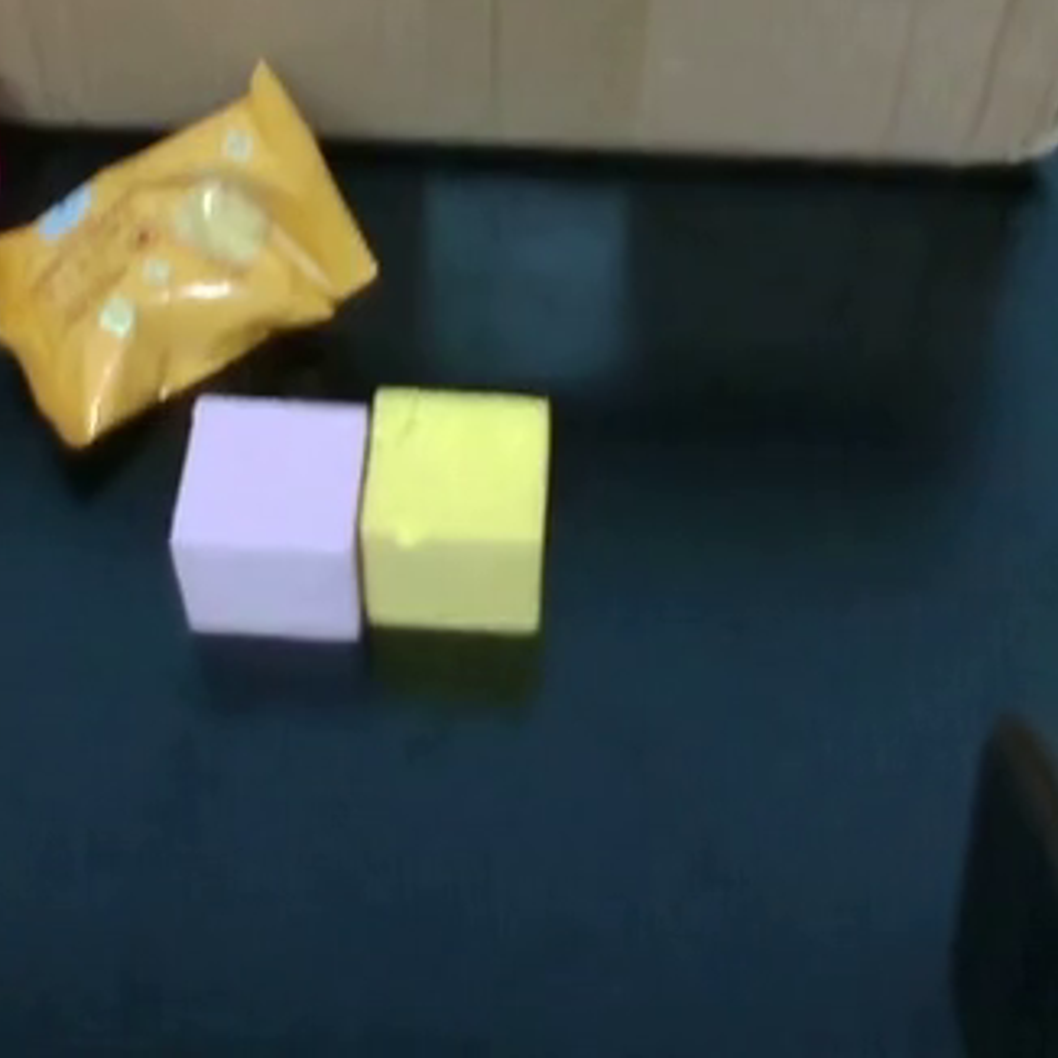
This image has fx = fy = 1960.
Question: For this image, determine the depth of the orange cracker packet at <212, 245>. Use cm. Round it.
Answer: About 44 centimetres.

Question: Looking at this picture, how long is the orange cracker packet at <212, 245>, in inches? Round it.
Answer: About 3 inches.

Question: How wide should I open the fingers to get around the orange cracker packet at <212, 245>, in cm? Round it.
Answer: About 5 centimetres.

